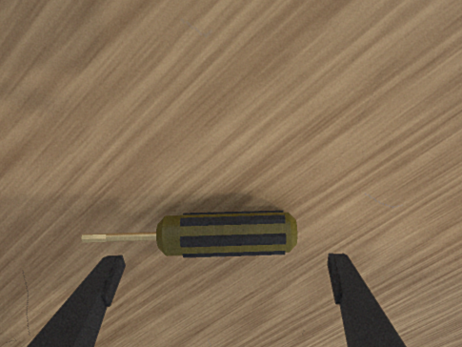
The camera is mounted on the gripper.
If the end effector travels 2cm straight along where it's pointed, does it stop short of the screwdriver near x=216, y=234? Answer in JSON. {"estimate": true}
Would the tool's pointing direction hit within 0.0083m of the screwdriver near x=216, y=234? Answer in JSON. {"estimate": false}
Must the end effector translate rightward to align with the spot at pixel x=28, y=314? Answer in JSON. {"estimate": false}
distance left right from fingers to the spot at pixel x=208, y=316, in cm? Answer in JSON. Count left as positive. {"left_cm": 1.8}
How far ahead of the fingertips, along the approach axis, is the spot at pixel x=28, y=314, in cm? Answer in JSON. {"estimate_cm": 4.7}
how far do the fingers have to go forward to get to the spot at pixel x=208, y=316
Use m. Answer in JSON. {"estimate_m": 0.051}
